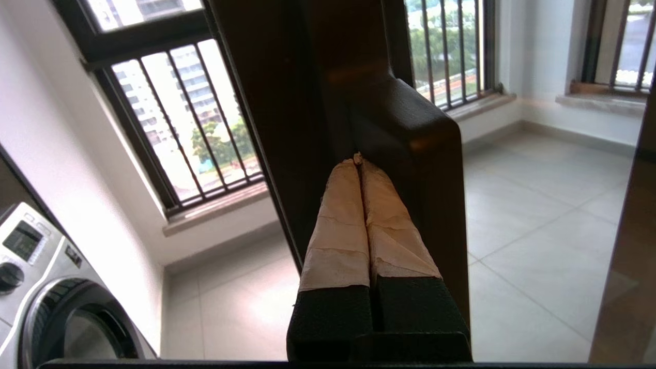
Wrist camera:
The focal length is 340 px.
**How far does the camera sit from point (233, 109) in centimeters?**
Approx. 178 centimetres

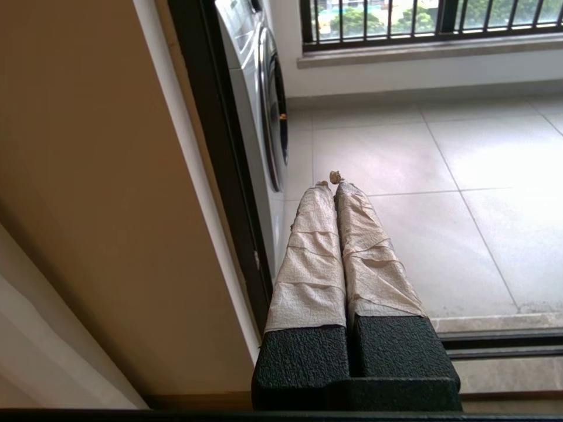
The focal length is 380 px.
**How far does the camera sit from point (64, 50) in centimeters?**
Approx. 42 centimetres

